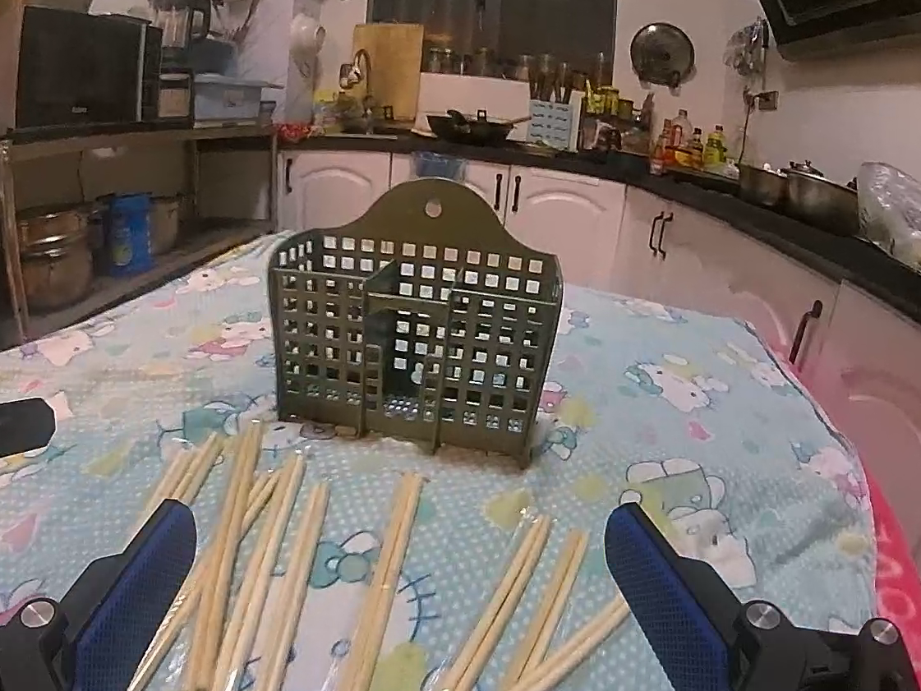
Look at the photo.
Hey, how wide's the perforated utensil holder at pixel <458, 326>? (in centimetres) Approximately 17.5 centimetres
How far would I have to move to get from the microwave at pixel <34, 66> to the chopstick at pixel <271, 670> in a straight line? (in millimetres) Approximately 1036 millimetres
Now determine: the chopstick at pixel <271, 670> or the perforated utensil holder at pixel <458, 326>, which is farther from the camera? The perforated utensil holder
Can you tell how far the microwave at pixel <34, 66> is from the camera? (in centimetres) Approximately 62.3 centimetres
